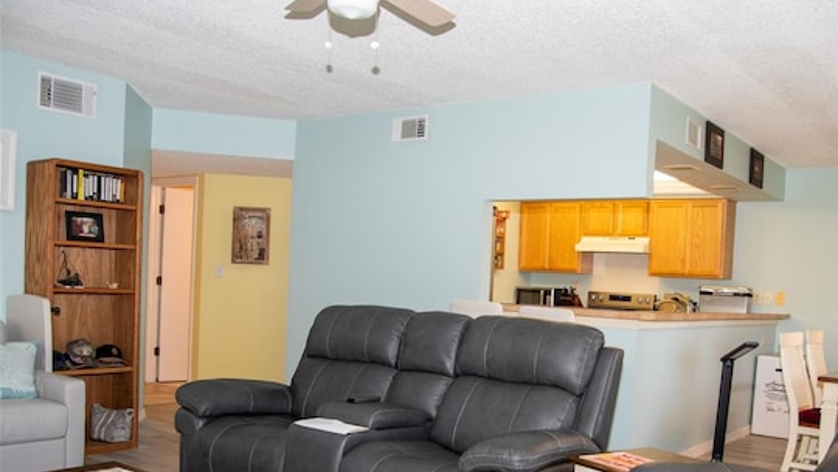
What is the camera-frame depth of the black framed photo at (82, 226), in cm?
500.4
